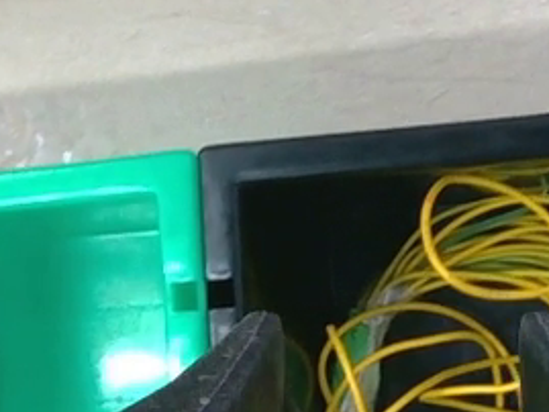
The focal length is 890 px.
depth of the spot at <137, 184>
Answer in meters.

It's roughly 0.220m from the lens.

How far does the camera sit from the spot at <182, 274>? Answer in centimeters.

Around 21.2cm.

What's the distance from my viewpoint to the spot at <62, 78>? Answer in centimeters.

It's about 32.1cm away.

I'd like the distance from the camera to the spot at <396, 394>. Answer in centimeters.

It's roughly 26.7cm from the lens.

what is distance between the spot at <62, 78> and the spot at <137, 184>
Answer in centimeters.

Looks like 11.6cm.

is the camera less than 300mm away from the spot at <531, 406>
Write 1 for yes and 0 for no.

1

